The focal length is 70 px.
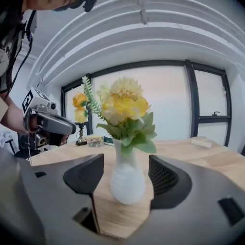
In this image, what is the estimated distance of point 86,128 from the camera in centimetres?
117.9

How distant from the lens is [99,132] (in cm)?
116.1

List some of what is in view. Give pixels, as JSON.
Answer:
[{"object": "single yellow rose", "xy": [80, 101]}]

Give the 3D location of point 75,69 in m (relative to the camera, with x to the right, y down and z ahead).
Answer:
(-0.809, -0.895, 0.940)

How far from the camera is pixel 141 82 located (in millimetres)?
948

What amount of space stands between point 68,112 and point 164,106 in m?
1.830

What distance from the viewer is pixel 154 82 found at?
902 mm

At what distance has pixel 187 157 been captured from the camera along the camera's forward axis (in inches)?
11.88

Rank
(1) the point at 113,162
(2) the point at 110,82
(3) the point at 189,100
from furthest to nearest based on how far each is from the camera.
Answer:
(2) the point at 110,82 → (3) the point at 189,100 → (1) the point at 113,162

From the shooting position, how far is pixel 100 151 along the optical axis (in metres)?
0.483

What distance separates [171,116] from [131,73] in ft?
2.867

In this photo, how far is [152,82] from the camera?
90.9 centimetres

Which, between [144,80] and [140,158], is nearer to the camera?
[140,158]

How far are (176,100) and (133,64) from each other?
2.710ft

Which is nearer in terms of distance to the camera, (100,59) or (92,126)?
(100,59)

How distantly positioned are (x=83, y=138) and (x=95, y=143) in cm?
15.3

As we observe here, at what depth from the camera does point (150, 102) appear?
956 millimetres

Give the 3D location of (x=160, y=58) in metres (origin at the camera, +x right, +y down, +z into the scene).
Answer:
(0.527, -0.911, 0.740)
